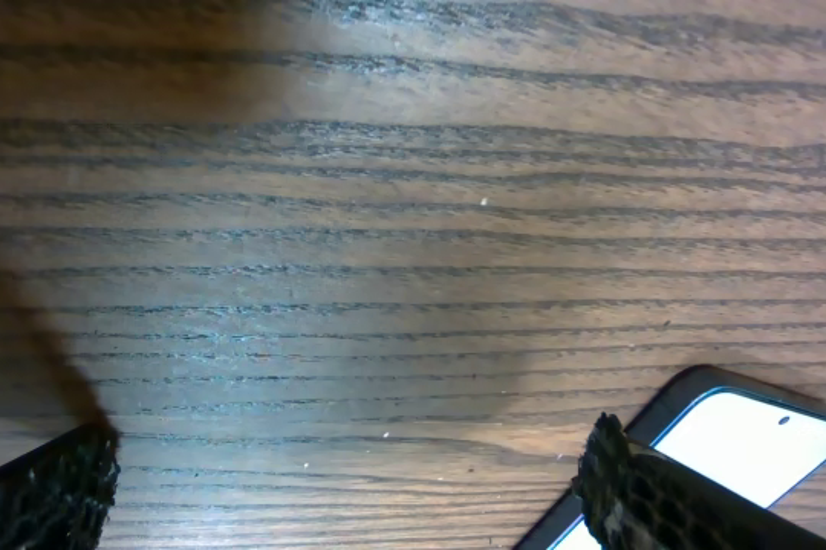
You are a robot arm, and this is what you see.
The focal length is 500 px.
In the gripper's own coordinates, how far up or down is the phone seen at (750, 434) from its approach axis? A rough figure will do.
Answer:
Move 3 centimetres down.
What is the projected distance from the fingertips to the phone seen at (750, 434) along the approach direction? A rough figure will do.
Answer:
Looks like 3 centimetres.
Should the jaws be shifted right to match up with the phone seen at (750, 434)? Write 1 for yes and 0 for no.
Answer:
1
